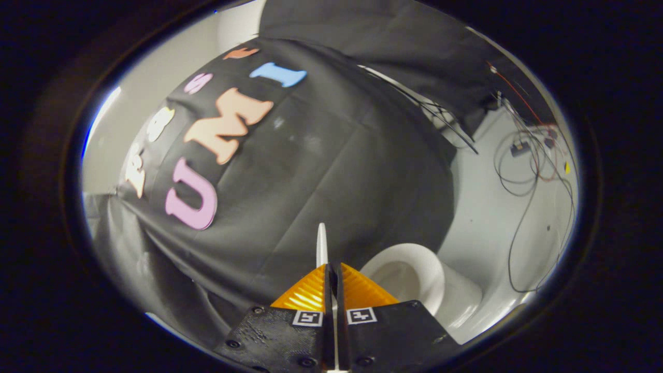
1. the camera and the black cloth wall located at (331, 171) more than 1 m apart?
No.
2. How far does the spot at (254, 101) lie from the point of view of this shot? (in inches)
Approx. 23.0 in.
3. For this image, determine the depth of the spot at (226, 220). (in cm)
Approx. 55.4 cm.
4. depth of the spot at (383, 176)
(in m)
Approx. 0.598 m.
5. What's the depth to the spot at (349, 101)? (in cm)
Approx. 60.9 cm.
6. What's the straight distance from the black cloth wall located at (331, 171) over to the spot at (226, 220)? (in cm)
Approx. 47.8 cm.
